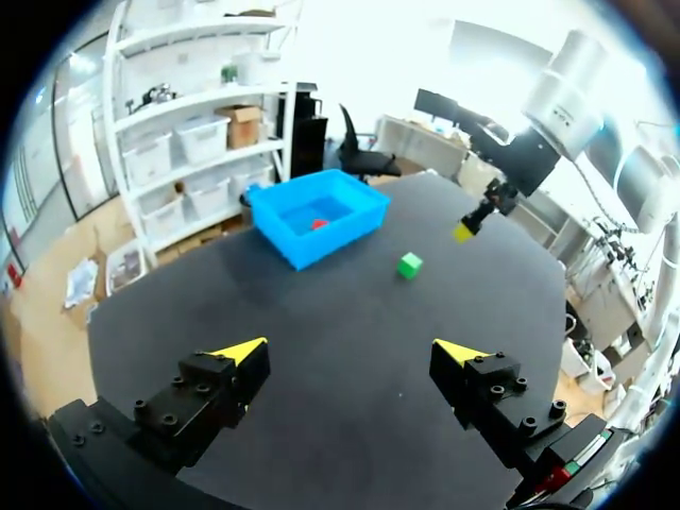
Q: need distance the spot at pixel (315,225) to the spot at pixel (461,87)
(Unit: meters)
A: 3.297 meters
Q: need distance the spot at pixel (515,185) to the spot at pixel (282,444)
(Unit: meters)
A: 0.403 meters
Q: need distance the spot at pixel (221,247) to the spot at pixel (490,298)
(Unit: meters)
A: 0.535 meters
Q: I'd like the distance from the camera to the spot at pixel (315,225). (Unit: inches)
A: 15.9 inches
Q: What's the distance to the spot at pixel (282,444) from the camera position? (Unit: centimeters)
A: 17.5 centimeters
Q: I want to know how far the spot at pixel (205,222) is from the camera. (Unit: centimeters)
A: 124.7 centimeters
